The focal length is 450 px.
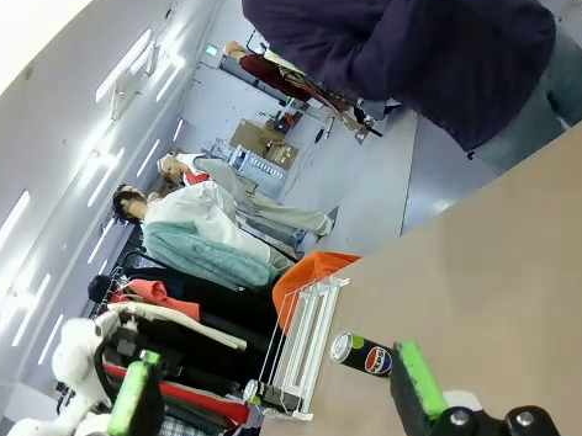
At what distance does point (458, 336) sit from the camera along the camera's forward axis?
65.1cm

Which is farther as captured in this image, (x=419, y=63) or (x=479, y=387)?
(x=419, y=63)

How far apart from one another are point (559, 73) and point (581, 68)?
0.211ft

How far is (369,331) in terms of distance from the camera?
2.949 feet

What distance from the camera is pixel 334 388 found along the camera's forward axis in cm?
91.4

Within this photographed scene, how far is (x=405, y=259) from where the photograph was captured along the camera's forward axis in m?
0.897

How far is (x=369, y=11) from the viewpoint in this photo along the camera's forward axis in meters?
0.662

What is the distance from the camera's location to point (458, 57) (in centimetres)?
69.2

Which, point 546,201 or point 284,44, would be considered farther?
point 284,44

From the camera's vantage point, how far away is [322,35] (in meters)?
0.708

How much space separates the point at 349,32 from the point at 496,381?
0.583 meters

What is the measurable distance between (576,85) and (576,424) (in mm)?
648

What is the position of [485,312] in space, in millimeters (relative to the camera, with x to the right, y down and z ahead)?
(293, 143, 621)

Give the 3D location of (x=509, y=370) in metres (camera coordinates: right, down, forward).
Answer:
(0.293, 0.205, 0.526)

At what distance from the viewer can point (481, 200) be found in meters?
0.738

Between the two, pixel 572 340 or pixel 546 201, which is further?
pixel 546 201

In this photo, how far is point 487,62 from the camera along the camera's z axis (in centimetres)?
69.3

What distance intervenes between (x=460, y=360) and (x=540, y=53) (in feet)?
1.808

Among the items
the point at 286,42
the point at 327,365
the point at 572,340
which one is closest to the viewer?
the point at 572,340

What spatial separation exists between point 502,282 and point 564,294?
0.123 metres

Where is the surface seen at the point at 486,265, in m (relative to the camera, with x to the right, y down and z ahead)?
(0.311, 0.077, 0.663)

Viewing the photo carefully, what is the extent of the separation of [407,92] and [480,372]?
0.479 meters

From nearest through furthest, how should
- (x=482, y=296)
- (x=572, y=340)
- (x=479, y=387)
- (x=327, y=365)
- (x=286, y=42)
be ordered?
(x=572, y=340) < (x=479, y=387) < (x=482, y=296) < (x=286, y=42) < (x=327, y=365)
